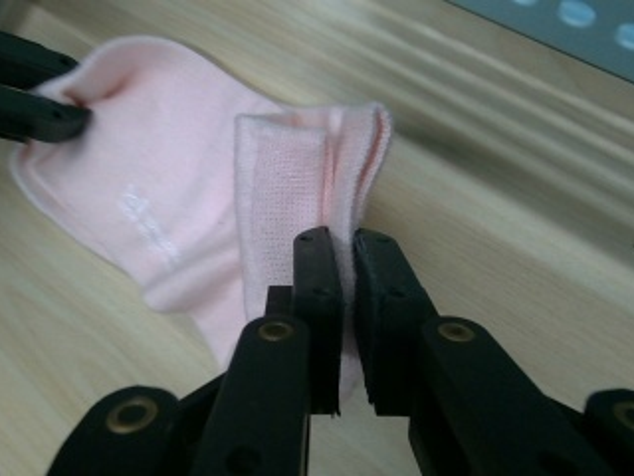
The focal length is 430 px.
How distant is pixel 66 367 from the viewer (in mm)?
172

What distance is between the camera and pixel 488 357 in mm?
64

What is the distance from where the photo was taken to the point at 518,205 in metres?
0.13

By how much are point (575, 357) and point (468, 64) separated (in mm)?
95

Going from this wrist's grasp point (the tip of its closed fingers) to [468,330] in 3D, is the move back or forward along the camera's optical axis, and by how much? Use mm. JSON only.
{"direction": "back", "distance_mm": 41}

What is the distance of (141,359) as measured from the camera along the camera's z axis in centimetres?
16.3

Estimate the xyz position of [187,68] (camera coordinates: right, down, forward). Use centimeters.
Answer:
(-4.9, -6.4, 16.2)

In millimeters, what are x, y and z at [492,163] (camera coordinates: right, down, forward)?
(55, -23, 136)

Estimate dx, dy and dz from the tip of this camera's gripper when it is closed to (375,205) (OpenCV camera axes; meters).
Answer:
(0.014, -0.017, 0.032)

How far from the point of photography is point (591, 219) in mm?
128

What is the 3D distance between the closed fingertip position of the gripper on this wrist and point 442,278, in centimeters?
4.2

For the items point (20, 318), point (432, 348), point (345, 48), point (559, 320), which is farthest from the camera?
point (20, 318)

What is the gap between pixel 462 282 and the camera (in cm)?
13.5

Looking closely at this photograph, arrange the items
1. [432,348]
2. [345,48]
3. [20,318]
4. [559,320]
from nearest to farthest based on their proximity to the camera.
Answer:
[432,348] → [559,320] → [345,48] → [20,318]

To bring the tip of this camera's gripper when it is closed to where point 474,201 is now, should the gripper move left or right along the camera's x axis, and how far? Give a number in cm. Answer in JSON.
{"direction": "right", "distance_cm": 4.4}

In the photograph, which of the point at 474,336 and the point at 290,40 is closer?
the point at 474,336

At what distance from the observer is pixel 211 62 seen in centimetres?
16.2

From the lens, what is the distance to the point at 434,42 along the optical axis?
0.14 metres

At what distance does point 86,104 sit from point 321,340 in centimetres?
15.1

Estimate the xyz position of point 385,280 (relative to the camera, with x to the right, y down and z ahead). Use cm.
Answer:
(1.2, 0.8, 8.0)

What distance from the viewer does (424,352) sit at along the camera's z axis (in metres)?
0.07

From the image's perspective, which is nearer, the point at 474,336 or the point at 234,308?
the point at 474,336

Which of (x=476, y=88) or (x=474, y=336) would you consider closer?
(x=474, y=336)

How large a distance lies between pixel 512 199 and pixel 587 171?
0.02 metres

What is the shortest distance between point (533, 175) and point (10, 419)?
0.730ft

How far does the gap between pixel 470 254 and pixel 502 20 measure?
0.239 ft

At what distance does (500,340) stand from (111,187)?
0.495ft
